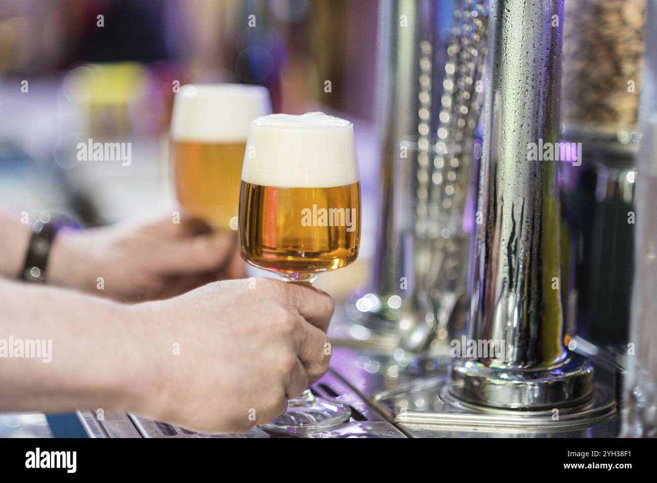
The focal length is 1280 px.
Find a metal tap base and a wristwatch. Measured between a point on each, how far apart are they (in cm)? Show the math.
Metal tap base: pixel (487, 421), depth ≈ 75.1 cm
Wristwatch: pixel (43, 247), depth ≈ 102.5 cm
Difference in the image plane ≈ 33.9 cm
Depth difference = 102.5 - 75.1 = 27.4 cm
Total distance = √(difference in the image plane² + depth difference²) = √(33.9² + 27.4²) = 43.6 cm
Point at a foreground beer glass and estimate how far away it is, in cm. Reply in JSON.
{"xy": [299, 220], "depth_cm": 73.0}
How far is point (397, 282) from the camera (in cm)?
95.3
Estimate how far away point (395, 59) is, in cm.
93.7
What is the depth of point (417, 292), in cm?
88.2
